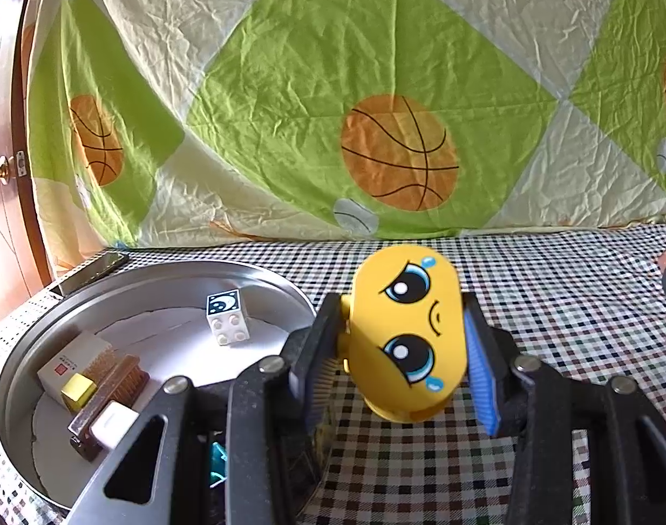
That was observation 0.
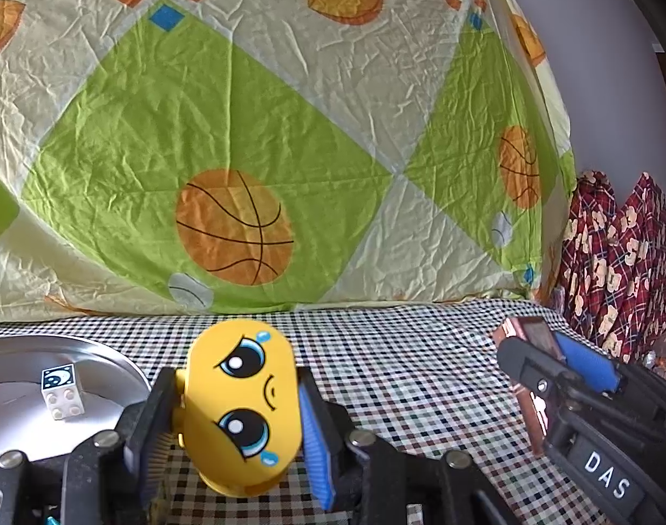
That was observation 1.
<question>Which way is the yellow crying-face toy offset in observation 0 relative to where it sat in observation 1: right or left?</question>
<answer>Right.</answer>
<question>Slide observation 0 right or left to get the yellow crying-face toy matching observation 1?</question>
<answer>Left.</answer>
